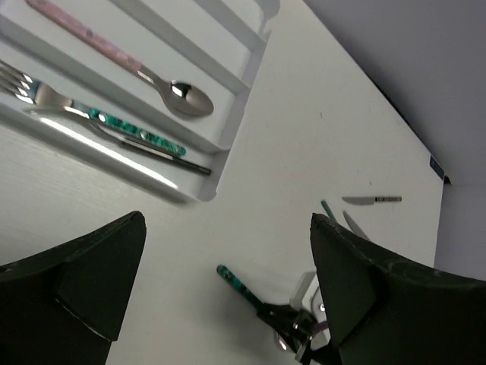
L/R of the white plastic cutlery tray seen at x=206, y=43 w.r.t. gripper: left
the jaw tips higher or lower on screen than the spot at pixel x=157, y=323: higher
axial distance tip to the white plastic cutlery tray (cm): 32.1
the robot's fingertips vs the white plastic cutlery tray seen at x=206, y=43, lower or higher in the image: lower
